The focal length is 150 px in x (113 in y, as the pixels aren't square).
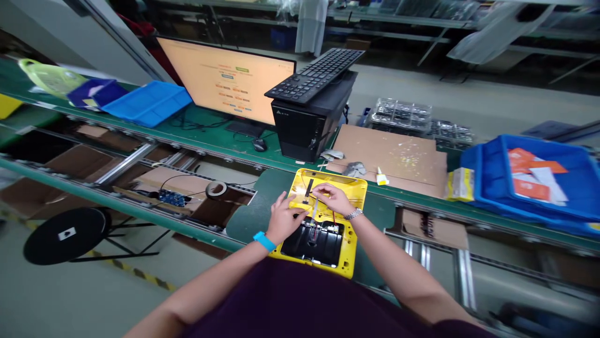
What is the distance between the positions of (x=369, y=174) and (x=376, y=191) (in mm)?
103

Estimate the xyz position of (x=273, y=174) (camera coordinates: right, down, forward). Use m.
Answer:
(-0.113, 0.024, 0.690)

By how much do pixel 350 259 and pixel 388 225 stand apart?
10.83 inches

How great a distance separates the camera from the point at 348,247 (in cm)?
41.5

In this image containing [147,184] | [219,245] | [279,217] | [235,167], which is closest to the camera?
[279,217]

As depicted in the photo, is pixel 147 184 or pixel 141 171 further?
pixel 141 171

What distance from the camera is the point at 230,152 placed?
28.86 inches

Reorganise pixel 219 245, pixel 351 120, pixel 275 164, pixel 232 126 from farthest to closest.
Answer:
pixel 351 120
pixel 232 126
pixel 275 164
pixel 219 245

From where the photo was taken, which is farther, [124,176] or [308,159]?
[124,176]

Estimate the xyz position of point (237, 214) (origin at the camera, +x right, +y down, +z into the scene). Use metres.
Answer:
(-0.240, 0.231, 0.586)

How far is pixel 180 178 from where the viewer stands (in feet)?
3.470

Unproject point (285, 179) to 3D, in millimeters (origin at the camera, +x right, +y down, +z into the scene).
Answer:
(-56, 58, 671)

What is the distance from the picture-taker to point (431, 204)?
2.067 ft

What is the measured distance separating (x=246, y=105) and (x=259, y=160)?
32.6cm

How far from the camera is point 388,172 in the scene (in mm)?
679

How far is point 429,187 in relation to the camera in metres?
0.647

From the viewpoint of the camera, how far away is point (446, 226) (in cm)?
101.2

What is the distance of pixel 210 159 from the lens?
1.607 metres

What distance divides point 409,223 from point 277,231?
75.9 cm

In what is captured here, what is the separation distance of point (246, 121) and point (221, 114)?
6.37 inches

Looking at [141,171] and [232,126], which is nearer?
[232,126]

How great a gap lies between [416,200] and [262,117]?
83.7 cm

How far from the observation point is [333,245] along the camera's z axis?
426 mm
